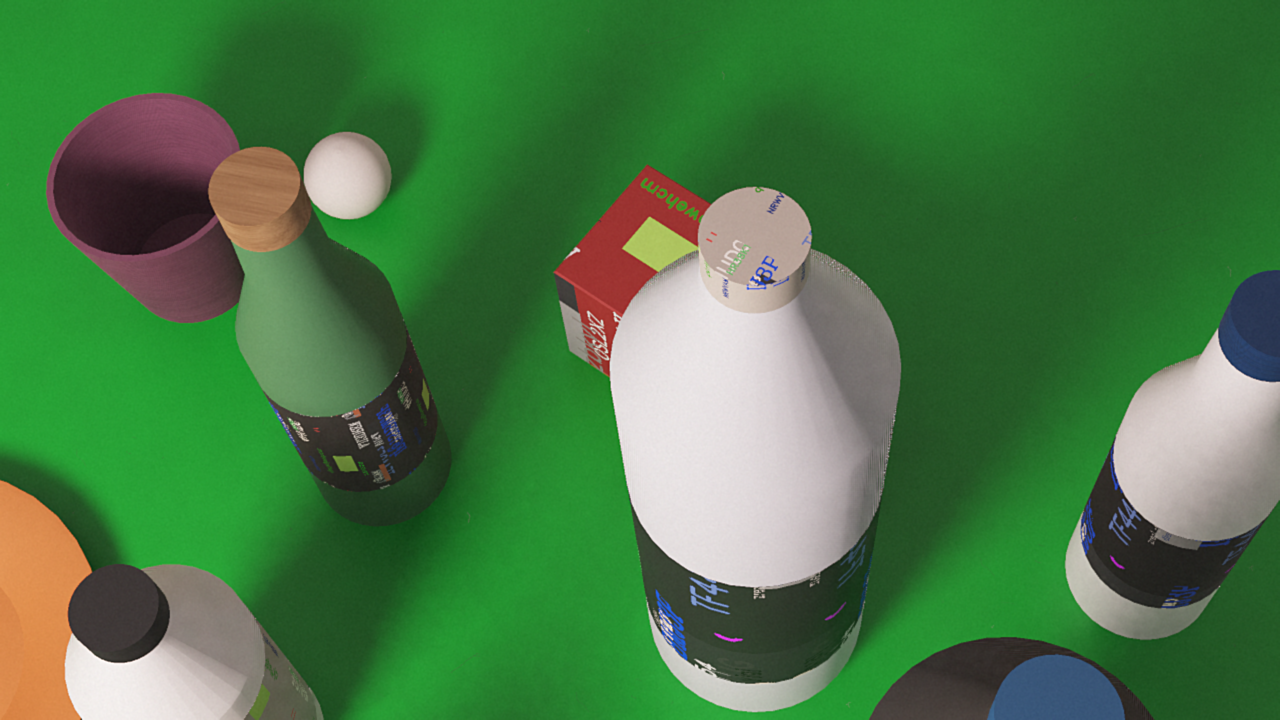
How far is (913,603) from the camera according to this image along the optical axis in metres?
0.764

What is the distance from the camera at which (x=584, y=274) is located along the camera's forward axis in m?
0.756

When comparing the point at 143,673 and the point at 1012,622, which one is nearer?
the point at 143,673

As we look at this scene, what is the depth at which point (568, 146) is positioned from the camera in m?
0.871

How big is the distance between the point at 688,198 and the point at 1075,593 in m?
0.228

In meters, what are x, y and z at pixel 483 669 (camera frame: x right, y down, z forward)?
(-0.065, 0.128, 0.762)

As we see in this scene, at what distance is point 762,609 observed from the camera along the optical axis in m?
0.630

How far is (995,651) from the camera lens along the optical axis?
1.633 ft

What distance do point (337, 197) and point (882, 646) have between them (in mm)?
313

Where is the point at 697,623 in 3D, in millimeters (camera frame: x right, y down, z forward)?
(21, 95, 662)

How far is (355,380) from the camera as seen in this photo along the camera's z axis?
2.204ft

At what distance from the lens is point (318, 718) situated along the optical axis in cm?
74.5

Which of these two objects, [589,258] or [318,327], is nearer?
[318,327]

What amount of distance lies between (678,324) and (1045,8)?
17.47 inches

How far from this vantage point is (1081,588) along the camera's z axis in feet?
2.451

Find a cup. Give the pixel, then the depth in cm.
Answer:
(150,203), 84.7 cm

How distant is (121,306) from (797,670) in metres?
0.360

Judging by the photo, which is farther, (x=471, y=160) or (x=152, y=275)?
(x=471, y=160)
